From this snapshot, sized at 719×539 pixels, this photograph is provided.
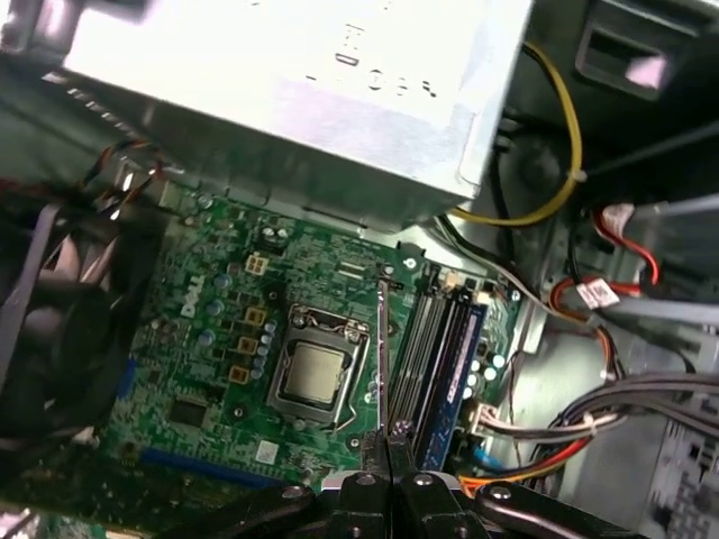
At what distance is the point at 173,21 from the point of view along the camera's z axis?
131 mm

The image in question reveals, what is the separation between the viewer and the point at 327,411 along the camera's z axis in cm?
27.3

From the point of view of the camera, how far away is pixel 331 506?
11.1 cm

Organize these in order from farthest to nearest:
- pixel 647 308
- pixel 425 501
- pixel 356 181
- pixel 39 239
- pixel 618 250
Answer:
1. pixel 618 250
2. pixel 647 308
3. pixel 356 181
4. pixel 39 239
5. pixel 425 501

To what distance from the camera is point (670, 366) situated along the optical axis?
0.243 m

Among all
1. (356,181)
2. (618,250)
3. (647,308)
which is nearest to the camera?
(356,181)

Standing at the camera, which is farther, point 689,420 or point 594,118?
point 594,118

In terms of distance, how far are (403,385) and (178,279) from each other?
0.153 m

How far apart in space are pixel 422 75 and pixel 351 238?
0.148 metres

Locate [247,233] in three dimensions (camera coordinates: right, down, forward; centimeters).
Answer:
(-6.8, -2.6, 27.4)

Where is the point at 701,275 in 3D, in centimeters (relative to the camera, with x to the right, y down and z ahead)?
(24.0, 0.0, 30.7)

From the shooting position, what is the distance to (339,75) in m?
0.136

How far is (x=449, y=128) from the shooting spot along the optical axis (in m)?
0.140

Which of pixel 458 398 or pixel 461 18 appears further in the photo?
pixel 458 398

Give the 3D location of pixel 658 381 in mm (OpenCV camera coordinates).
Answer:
(158, 55, 231)

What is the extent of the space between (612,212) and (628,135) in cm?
6.5

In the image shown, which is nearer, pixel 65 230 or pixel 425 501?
pixel 425 501

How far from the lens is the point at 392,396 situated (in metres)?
0.278

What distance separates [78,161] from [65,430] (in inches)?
4.42

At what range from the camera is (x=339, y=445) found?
0.280 metres

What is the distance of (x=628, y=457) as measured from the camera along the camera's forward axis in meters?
0.318

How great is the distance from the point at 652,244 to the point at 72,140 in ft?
1.028

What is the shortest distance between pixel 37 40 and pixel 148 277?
11.4 centimetres
